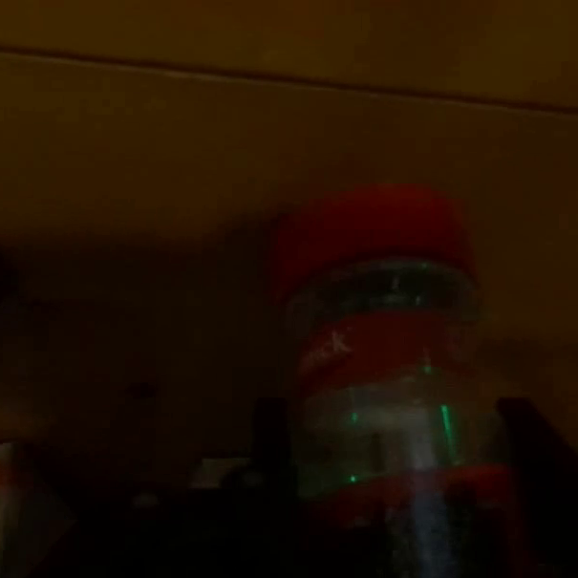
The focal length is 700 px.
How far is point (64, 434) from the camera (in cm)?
27.4
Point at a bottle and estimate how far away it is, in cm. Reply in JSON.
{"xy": [404, 479], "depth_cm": 13.2}
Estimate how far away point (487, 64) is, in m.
0.160
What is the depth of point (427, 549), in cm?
12.6
